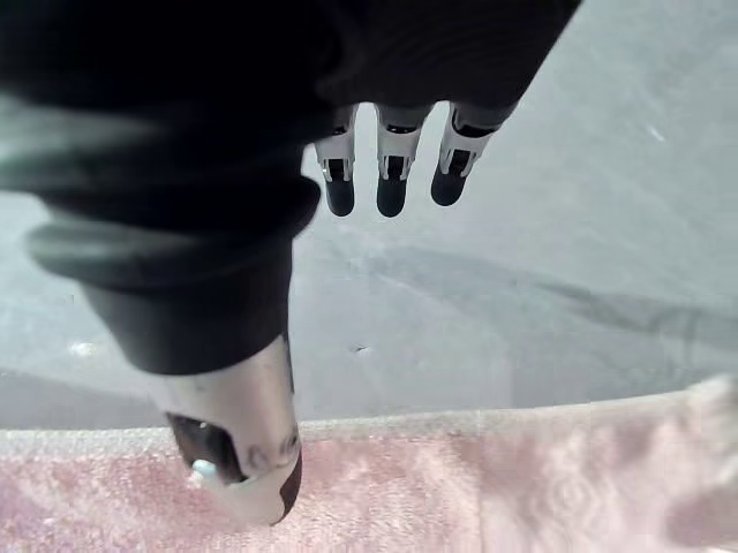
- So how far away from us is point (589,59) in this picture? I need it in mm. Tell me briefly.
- Point (589,59) appears at a camera distance of 289 millimeters.
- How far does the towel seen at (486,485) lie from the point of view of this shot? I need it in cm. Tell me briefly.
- The depth of the towel seen at (486,485) is 18.3 centimeters.
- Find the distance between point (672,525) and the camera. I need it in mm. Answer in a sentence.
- The estimated depth of point (672,525) from the camera is 188 millimeters.
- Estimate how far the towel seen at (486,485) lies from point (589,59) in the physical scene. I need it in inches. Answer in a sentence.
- distance from point (589,59) to the towel seen at (486,485) is roughly 13.3 inches
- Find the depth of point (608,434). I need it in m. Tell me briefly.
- In camera coordinates, point (608,434) has a depth of 0.199 meters.
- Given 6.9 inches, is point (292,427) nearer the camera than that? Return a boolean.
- True
